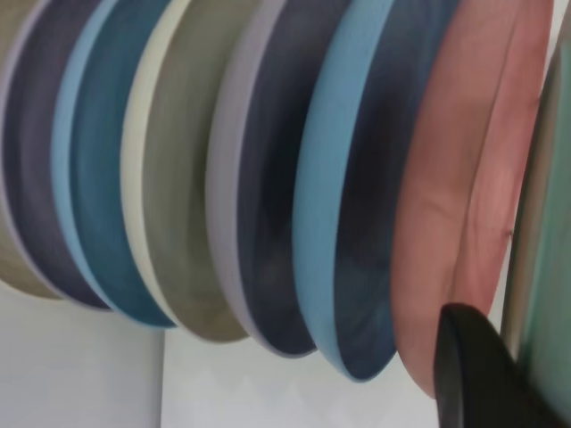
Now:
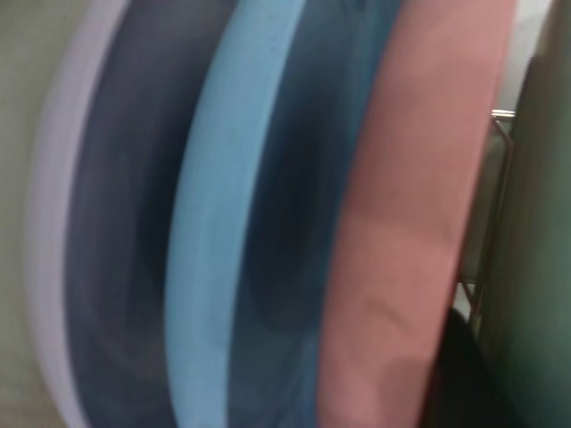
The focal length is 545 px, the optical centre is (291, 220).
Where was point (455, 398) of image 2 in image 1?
on the gripper
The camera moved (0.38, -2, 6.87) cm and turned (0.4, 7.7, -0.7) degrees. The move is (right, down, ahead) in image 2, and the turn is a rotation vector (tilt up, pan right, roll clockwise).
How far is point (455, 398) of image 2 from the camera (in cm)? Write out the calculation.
In image 1: it moves with the camera, so can't triangulate
Depth by eye ≈ 8.5 cm
